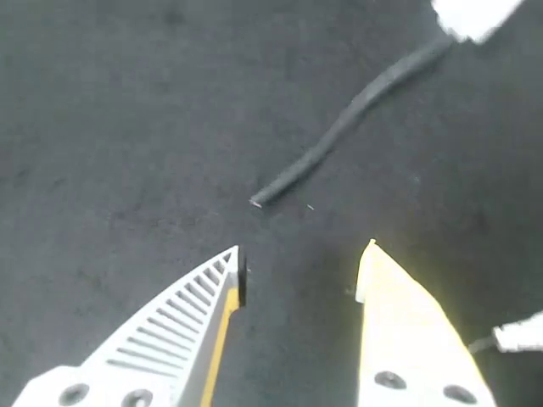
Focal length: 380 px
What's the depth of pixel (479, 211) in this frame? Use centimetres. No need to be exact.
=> 18 centimetres
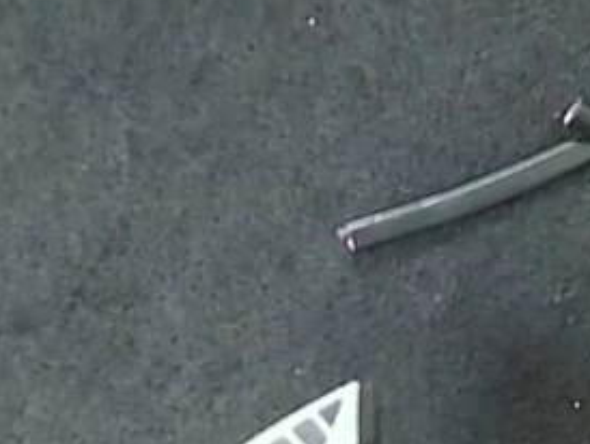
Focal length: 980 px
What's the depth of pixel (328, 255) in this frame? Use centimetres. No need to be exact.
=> 15 centimetres
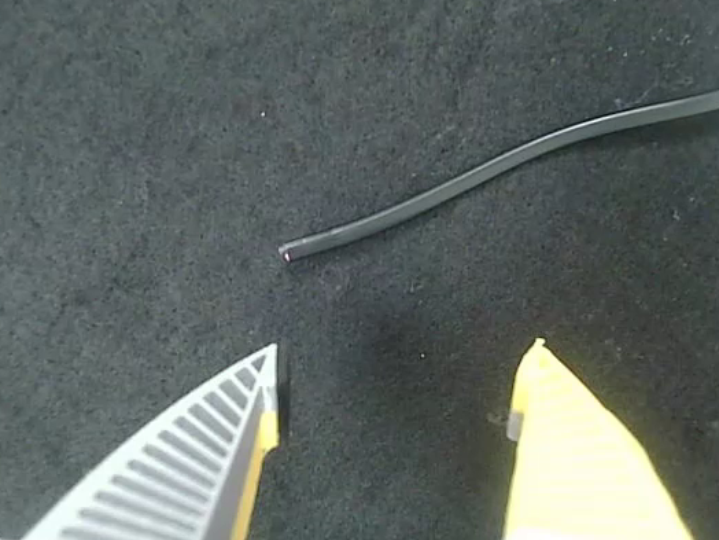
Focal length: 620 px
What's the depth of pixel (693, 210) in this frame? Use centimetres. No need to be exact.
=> 17 centimetres
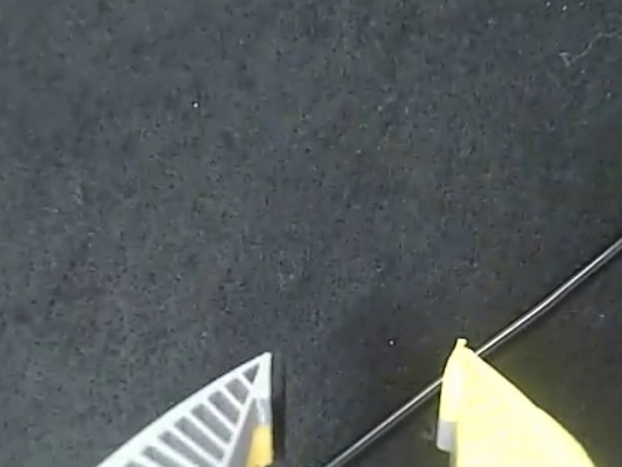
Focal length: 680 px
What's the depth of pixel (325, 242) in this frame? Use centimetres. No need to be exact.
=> 16 centimetres
